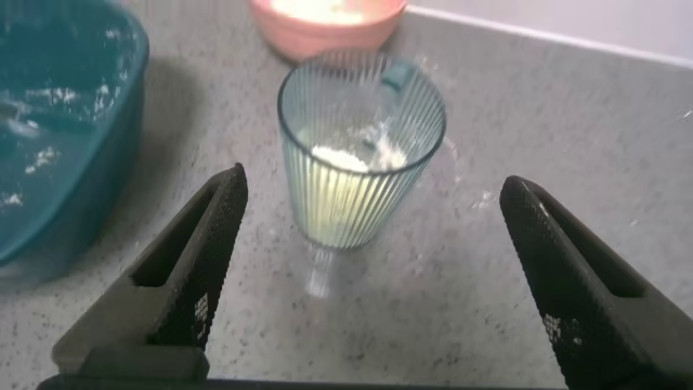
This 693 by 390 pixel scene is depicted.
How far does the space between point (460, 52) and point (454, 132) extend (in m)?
0.120

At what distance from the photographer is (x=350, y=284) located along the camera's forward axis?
0.784ft

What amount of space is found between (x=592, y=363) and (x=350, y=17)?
27.1cm

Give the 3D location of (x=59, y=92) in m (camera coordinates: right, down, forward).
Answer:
(-0.220, -0.082, 0.269)

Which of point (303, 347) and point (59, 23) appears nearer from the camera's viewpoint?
point (303, 347)

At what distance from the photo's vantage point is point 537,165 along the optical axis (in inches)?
12.40

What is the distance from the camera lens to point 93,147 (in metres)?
0.171

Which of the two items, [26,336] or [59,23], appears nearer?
[26,336]

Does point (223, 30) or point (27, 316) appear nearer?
point (27, 316)

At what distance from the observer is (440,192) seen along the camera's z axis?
11.29 inches

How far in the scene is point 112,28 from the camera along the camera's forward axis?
23.2cm

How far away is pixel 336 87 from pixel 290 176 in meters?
0.063

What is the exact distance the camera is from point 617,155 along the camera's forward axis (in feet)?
1.099

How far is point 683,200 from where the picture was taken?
31.7cm

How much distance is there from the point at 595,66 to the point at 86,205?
505 millimetres

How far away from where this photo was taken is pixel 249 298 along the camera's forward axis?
226mm

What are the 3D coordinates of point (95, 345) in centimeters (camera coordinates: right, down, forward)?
(-4.5, 2.7, 6.3)
